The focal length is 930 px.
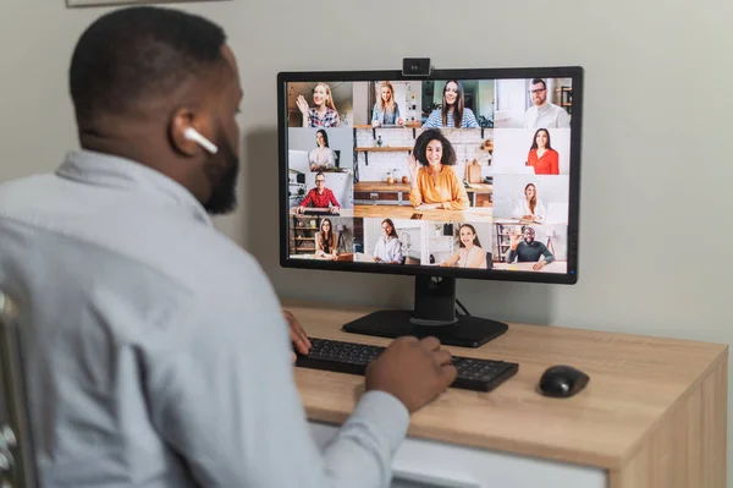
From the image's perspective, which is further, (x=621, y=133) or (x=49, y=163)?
(x=49, y=163)

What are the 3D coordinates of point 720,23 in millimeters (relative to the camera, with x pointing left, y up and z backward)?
(-623, 387, -1642)

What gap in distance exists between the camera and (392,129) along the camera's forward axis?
170 cm

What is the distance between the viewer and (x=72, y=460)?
0.94 m

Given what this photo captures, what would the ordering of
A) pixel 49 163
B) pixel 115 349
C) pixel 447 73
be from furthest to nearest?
pixel 49 163, pixel 447 73, pixel 115 349

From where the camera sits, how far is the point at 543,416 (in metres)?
1.28

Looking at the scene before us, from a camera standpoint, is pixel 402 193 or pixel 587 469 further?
pixel 402 193

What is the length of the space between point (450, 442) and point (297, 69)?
1.04m

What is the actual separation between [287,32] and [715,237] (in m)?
0.98

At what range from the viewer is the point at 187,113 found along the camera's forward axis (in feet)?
3.43

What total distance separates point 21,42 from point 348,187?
107 cm

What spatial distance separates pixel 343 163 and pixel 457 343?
15.7 inches

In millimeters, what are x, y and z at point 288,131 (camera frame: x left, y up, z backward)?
(150, 217, -1799)

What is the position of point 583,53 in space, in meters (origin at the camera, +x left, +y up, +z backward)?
(-0.41, 0.36, -1.75)

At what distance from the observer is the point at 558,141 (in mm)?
1604

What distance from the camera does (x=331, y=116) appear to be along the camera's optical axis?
5.75ft

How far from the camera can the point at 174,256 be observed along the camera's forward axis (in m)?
0.90

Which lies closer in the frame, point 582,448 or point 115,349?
point 115,349

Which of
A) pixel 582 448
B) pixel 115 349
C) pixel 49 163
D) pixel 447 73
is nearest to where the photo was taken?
pixel 115 349

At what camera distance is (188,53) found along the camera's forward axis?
3.43ft

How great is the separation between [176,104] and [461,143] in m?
0.73

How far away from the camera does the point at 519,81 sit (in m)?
1.62

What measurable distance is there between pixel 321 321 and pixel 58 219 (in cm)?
97
